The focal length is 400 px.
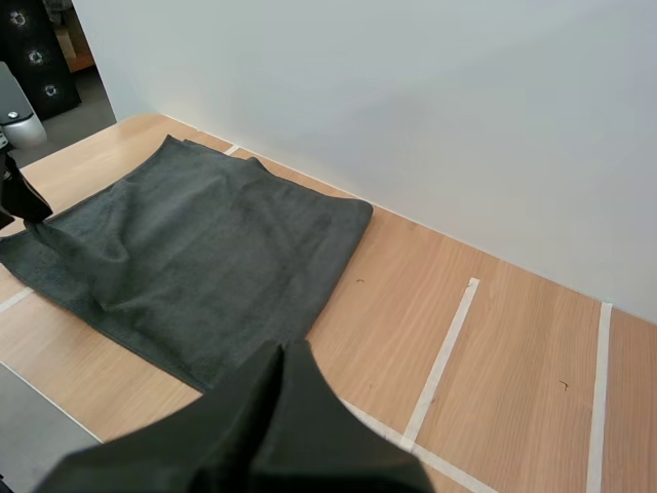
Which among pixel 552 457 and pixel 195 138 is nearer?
pixel 552 457

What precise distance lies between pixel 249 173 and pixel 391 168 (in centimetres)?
22.4

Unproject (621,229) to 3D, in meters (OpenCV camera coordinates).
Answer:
(0.331, -0.024, 0.449)

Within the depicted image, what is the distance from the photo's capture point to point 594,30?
353 mm

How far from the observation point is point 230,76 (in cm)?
60.2

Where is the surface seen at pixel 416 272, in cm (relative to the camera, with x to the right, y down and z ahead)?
(11.2, 2.9, 52.6)

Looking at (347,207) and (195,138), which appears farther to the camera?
(195,138)

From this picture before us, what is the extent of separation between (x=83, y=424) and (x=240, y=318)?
0.173 m

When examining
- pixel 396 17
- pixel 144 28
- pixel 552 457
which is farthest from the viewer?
pixel 144 28

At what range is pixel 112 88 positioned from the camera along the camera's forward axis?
77.7 centimetres

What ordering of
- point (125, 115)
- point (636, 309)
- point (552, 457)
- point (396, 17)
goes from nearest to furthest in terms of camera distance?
point (552, 457) → point (396, 17) → point (636, 309) → point (125, 115)

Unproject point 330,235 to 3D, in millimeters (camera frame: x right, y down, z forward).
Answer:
(-1, -21, 555)

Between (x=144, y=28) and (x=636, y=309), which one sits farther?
(x=144, y=28)

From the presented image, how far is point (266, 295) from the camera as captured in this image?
1.556 feet

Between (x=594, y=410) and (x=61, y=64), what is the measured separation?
2476mm

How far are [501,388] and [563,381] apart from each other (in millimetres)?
74

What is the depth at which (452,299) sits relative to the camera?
49.9 cm

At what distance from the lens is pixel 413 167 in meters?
0.540

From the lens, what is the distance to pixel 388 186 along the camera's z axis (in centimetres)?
58.1

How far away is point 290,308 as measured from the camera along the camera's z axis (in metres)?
0.464

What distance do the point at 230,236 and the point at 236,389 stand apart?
0.474 meters

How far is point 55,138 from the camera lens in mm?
1865

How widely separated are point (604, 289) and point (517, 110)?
0.262 metres
